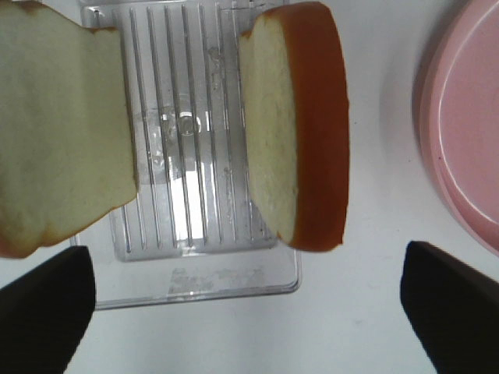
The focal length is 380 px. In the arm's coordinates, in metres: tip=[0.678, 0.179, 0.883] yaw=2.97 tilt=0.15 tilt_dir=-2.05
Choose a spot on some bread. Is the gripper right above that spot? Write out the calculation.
Bread: pixel (66, 147)
Where the gripper would land: (233, 168)
Gap right in the image ≈ -0.080 m
Gap up in the image ≈ 0.027 m
Image right, in the arm's axes = (cos(yaw), sin(yaw)) = (cos(2.97), sin(2.97)) = (-0.985, 0.171)
Image up, in the arm's axes = (-sin(yaw), cos(yaw)) = (-0.171, -0.985)
Move = gap right * image right + gap up * image up = -0.080 * (-0.985, 0.171) + 0.027 * (-0.171, -0.985) = (0.074, -0.040) m
New position = tip + move = (0.678, 0.179) + (0.074, -0.040) = (0.752, 0.139) m
Length of the move = sqrt(0.074^2 + (-0.040)^2) = 0.084 m
Lined up (within 0.02 m)? 0.084 >= 0.02, so no
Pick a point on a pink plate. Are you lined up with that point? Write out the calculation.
Pink plate: pixel (460, 101)
Where the gripper would land: (233, 168)
Gap right in the image ≈ 0.151 m
Gap up in the image ≈ 0.049 m
Image right, in the arm's axes = (cos(yaw), sin(yaw)) = (cos(2.97), sin(2.97)) = (-0.985, 0.171)
Image up, in the arm's axes = (-sin(yaw), cos(yaw)) = (-0.171, -0.985)
Move = gap right * image right + gap up * image up = 0.151 * (-0.985, 0.171) + 0.049 * (-0.171, -0.985) = (-0.157, -0.022) m
New position = tip + move = (0.678, 0.179) + (-0.157, -0.022) = (0.521, 0.157) m
Length of the move = sqrt((-0.157)^2 + (-0.022)^2) = 0.159 m
Lined up (within 0.02 m)? 0.159 >= 0.02, so no
